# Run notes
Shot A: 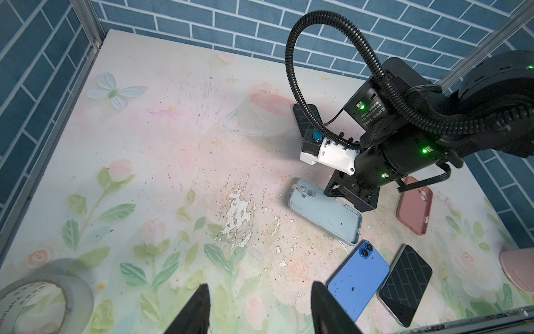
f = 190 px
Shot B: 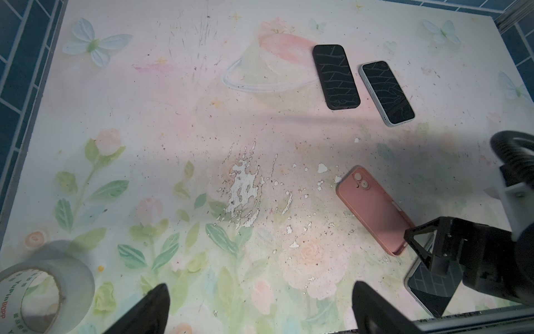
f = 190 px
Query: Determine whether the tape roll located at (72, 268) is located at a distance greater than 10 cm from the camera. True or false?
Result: true
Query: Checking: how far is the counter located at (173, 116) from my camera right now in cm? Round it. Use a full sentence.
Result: Relative to the camera, the counter located at (173, 116) sits at a depth of 34 cm.
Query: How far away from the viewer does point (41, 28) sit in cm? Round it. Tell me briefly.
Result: The range from the camera to point (41, 28) is 38 cm.
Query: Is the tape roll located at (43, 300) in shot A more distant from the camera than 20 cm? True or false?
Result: true
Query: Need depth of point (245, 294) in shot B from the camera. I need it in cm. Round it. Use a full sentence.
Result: The camera sees point (245, 294) in shot B at a depth of 28 cm.
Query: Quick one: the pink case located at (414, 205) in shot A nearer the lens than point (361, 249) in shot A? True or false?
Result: false
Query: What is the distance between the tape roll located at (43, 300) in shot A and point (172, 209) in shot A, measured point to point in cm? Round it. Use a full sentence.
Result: A string stretched from the tape roll located at (43, 300) in shot A to point (172, 209) in shot A would measure 19 cm.
